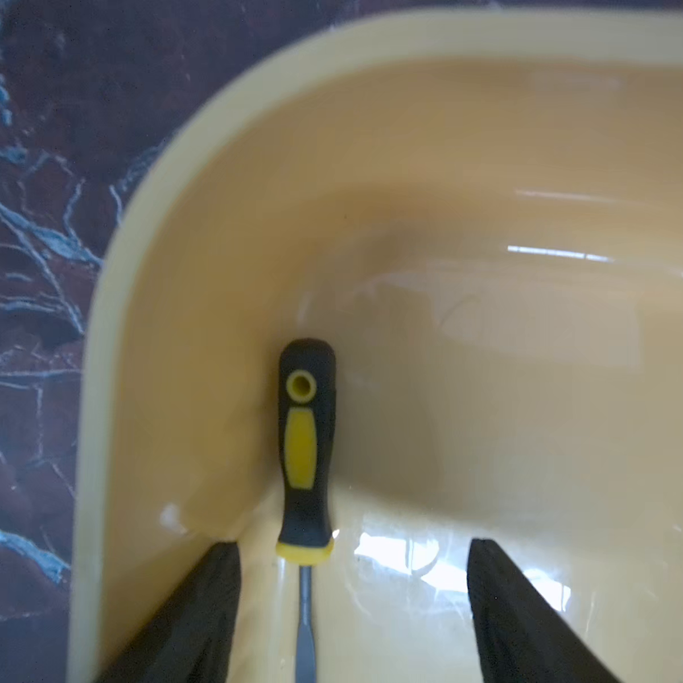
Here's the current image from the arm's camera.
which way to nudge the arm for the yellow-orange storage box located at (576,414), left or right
right
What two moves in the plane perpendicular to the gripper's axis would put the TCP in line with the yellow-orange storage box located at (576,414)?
right: 2.5 inches / up: 0.8 inches
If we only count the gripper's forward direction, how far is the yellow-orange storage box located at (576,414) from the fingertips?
about 1.0 inches
